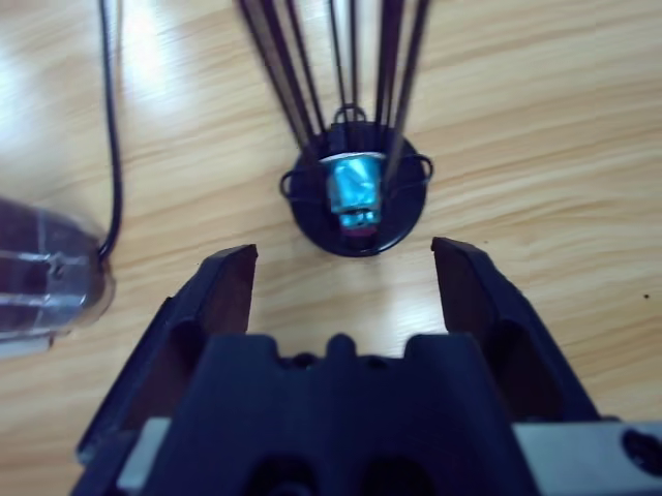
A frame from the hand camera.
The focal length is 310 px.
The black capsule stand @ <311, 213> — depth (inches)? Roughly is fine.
Roughly 10 in from the viewpoint.
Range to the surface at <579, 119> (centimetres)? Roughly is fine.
I'd estimate 25 cm.
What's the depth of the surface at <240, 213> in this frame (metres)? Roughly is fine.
It's about 0.26 m away.
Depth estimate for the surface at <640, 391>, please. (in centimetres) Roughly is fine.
Approximately 22 cm.
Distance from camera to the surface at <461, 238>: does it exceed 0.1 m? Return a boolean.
true
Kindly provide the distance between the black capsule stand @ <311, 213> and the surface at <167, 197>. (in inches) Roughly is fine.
Approximately 5 in.
